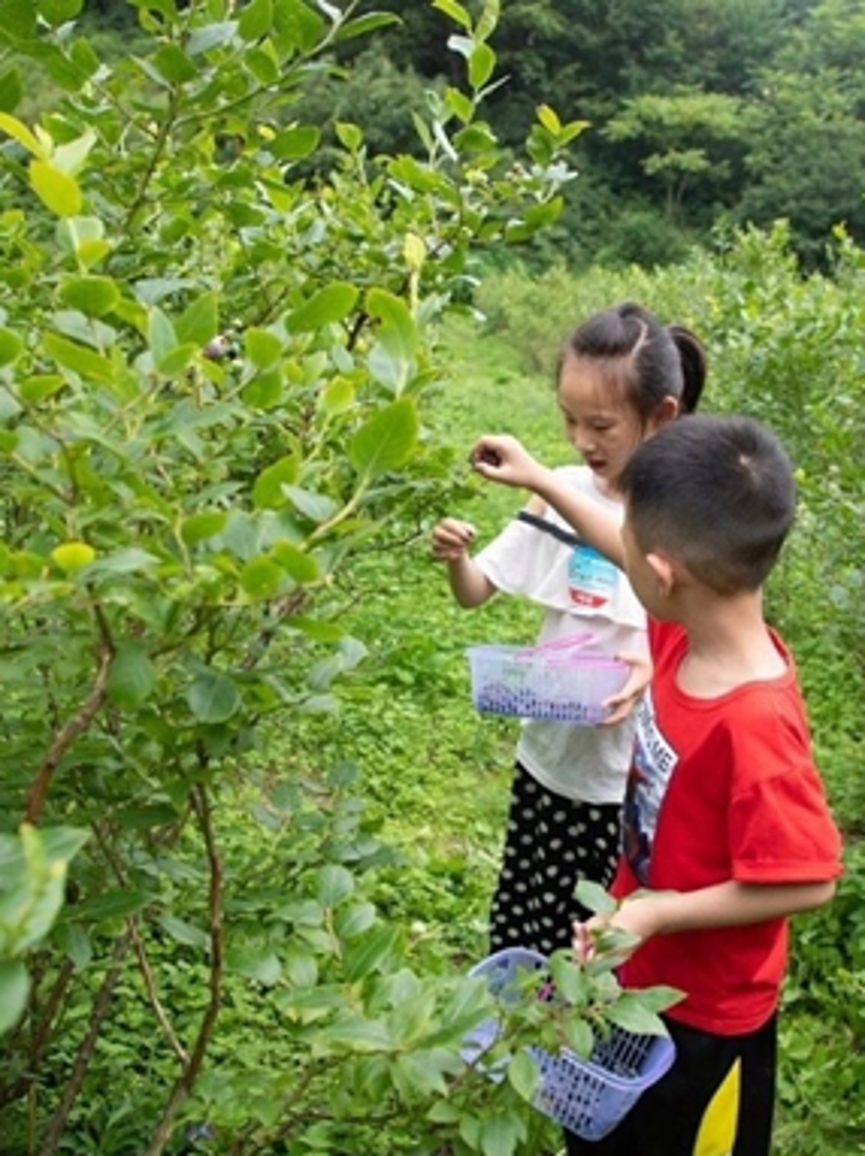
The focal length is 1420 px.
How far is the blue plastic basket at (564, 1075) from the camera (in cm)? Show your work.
Endpoints: (470, 971), (651, 1087)
True span: about 25.3 cm
Span in the image = sqrt((651 - 470)^2 + (1087 - 971)^2) = 215 px
Depth = focal length * true span / span in the image = 1420 * 25.3 / 215 = 167.1 cm
